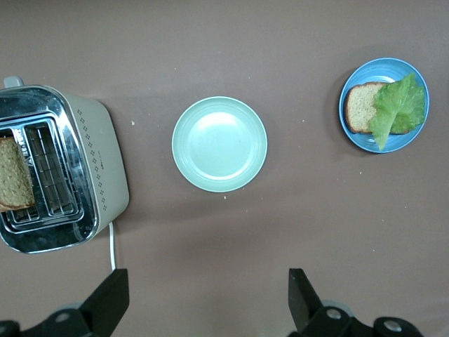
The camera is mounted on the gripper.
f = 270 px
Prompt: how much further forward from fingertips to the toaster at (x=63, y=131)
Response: Approx. 0.239 metres.

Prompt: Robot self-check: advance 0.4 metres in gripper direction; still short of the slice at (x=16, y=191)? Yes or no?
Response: No.

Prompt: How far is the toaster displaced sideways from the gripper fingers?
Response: 0.228 metres left.

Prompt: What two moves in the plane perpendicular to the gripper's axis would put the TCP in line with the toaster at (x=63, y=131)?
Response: 0.228 metres left / 0.100 metres up.

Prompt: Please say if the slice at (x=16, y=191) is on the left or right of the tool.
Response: Left.

